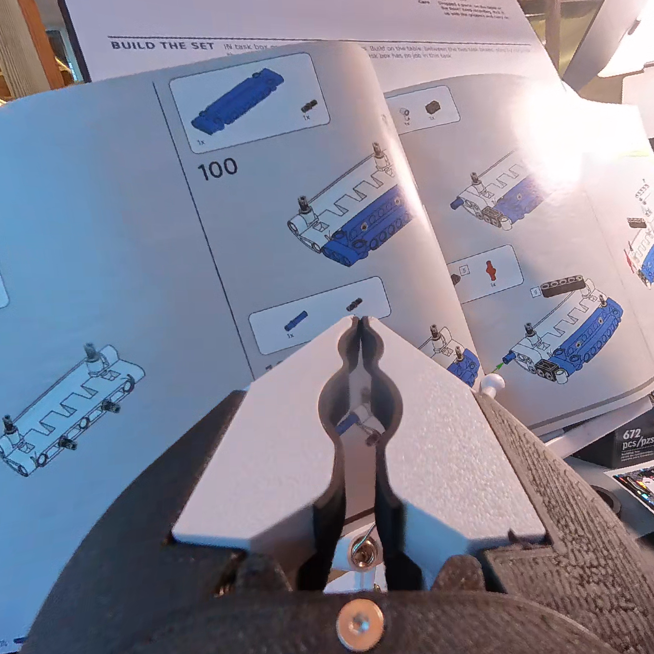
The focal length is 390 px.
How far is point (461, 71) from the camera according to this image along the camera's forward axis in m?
0.246

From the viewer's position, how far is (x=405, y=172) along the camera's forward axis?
177mm

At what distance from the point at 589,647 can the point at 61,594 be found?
0.072 metres

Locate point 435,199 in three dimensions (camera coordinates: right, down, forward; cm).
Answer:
(5.6, -6.3, 19.8)

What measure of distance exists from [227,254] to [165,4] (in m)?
0.139

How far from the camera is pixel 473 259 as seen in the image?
7.63 inches

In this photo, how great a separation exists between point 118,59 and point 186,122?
0.061 metres

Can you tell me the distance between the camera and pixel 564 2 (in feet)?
11.318

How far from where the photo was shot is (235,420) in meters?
0.088

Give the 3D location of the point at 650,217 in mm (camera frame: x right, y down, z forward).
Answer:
(236, -79, 270)

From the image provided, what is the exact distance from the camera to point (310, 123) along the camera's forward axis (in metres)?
0.166

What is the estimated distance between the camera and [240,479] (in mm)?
74

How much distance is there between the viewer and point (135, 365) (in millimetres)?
152

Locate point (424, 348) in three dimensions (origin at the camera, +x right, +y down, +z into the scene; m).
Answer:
(0.042, 0.009, 0.162)

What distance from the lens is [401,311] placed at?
16.3 cm
